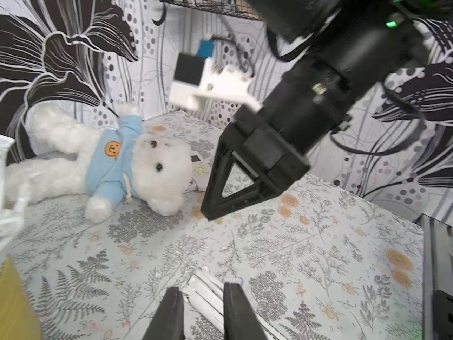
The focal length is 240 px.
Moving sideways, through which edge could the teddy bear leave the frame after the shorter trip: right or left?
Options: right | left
left
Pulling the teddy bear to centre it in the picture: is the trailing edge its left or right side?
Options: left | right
left
